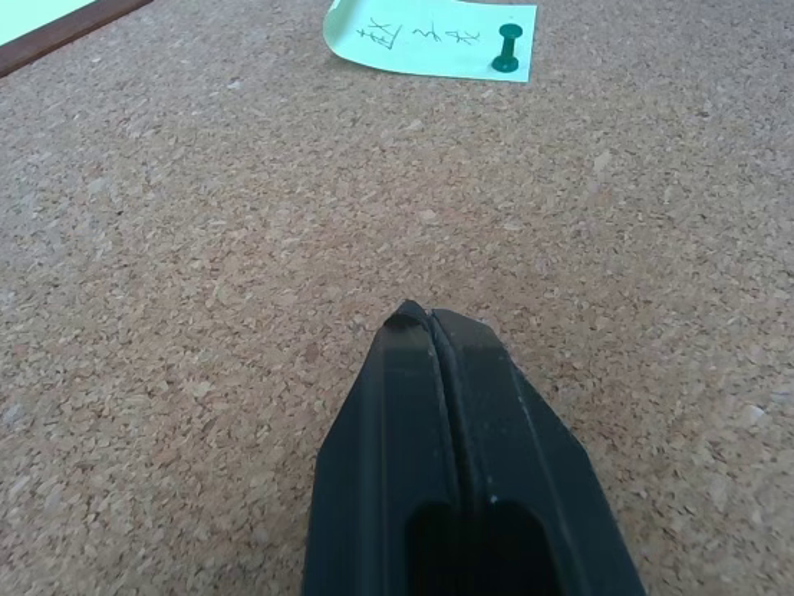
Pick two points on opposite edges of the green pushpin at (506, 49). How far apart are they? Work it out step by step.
Real size ≈ 1.4 cm
Endpoints: (504, 72), (509, 24)
Size in the image = √((509 − 504)² + (72 − 24)²) = 48 px
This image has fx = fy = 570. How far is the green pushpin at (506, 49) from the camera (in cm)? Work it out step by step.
Distance = focal length × real size / size in the image = 570 × 1.4 / 48 = 16.6 cm
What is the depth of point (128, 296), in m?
0.12
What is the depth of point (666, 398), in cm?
9.7
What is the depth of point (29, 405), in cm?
10.4
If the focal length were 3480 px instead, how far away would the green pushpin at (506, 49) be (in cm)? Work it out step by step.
Distance = focal length × real size / size in the image = 3480 × 1.4 / 48 = 101.5 cm
